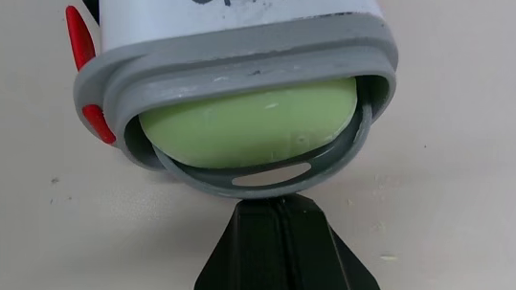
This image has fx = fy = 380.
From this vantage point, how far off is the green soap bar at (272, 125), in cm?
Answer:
7.3 cm
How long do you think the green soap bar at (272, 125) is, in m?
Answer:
0.041 m
